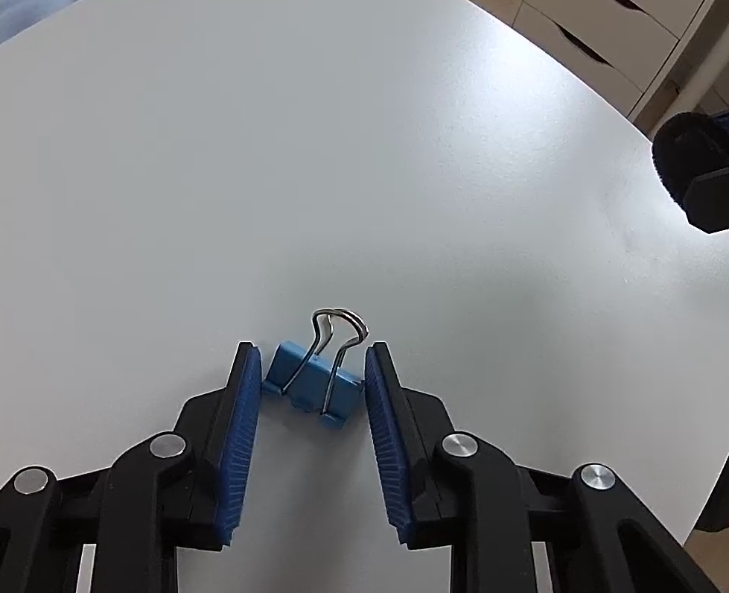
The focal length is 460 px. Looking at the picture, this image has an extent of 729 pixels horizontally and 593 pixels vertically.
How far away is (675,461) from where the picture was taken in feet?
0.437

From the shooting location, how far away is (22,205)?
0.133 meters

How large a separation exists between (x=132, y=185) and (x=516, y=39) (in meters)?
0.203

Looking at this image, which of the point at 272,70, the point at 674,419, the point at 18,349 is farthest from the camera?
the point at 272,70

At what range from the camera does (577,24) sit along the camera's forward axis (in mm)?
737

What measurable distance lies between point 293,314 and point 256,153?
0.205 ft

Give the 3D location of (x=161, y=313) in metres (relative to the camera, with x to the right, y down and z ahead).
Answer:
(-0.061, 0.006, 0.129)

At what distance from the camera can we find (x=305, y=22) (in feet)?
0.619

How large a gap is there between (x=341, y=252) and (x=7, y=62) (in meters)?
0.202

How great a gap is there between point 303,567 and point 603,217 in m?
0.165

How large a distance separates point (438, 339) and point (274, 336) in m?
0.049

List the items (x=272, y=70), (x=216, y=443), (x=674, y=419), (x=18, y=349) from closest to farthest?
(x=216, y=443), (x=18, y=349), (x=674, y=419), (x=272, y=70)

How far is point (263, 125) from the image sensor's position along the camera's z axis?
0.160 metres

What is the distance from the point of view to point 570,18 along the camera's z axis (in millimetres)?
740

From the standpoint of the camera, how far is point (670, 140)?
0.111 m

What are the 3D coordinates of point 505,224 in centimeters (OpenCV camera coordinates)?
(5.1, -2.5, 15.8)

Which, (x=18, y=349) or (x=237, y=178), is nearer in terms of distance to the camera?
(x=18, y=349)

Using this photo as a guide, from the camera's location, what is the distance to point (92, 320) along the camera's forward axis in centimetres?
12.4

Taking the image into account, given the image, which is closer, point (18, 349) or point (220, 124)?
point (18, 349)

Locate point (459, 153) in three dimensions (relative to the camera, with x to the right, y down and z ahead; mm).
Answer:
(38, -54, 169)

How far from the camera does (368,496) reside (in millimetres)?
118

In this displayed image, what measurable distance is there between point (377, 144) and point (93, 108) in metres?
0.119

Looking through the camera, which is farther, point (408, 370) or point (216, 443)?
point (408, 370)
